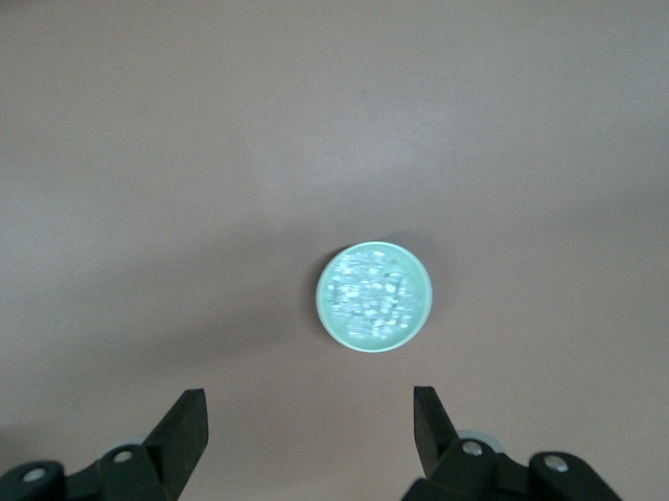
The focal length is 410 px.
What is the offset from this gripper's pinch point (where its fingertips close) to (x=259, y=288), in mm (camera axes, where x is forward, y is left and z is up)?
(358, 89, 13)

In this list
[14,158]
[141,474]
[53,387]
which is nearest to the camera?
[141,474]

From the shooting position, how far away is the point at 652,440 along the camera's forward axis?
59.5cm

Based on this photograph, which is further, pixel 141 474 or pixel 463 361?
pixel 463 361

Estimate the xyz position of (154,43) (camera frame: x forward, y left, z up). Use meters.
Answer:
(0.472, 0.215, 0.246)

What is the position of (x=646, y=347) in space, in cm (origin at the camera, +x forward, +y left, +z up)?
(57.2, -44.2, -13.6)

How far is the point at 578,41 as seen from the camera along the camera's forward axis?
1.660 ft

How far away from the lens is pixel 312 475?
0.563 metres

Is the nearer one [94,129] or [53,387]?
[94,129]

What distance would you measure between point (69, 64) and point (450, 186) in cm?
48.1

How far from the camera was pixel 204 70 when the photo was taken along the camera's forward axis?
480 mm

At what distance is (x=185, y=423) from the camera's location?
130mm

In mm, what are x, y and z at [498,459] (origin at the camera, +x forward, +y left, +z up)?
(105, -42, -54)

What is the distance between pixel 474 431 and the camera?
571 millimetres

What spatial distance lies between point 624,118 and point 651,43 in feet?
0.314

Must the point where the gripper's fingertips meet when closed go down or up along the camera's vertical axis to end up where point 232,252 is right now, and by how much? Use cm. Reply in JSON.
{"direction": "up", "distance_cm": 6.0}

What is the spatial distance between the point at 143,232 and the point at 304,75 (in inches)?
10.91

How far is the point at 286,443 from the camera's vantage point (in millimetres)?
554

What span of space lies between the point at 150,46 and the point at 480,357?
1.893 ft

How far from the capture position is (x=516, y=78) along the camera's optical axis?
50.7cm

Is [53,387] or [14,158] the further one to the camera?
[53,387]

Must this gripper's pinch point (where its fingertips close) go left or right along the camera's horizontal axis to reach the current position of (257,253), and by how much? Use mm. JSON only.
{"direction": "left", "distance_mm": 90}

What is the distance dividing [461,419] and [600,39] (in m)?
0.534

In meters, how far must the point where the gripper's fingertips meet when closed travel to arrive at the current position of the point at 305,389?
0.403

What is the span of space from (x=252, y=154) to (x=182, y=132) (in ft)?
0.288

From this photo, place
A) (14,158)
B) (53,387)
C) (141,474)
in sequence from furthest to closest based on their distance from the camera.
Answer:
(53,387) > (14,158) > (141,474)

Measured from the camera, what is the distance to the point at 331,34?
0.485 metres
